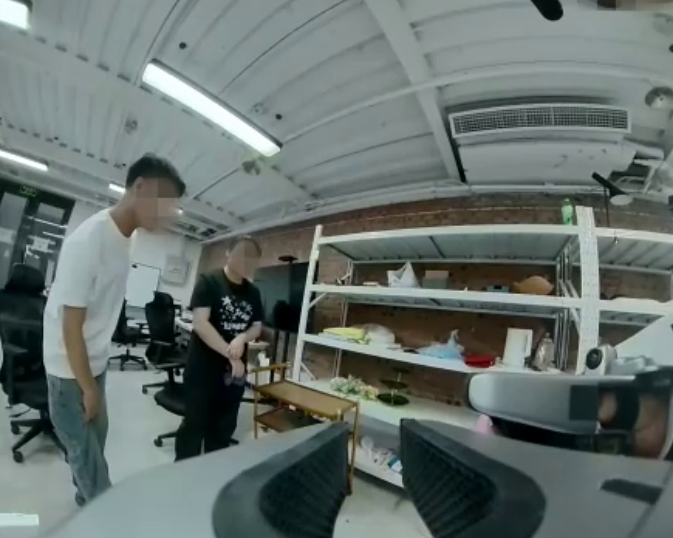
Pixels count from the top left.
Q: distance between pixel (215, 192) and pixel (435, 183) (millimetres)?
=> 3205 millimetres
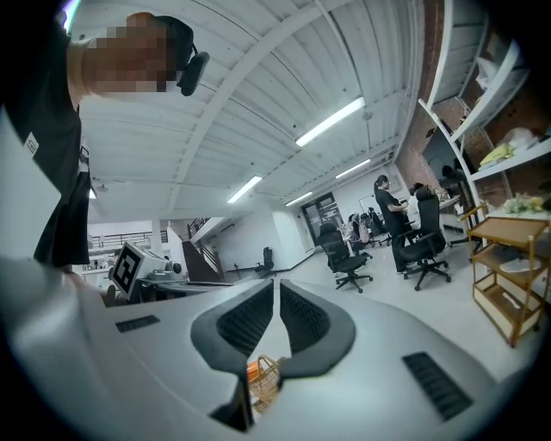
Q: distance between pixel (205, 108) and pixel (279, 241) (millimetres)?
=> 4081 millimetres
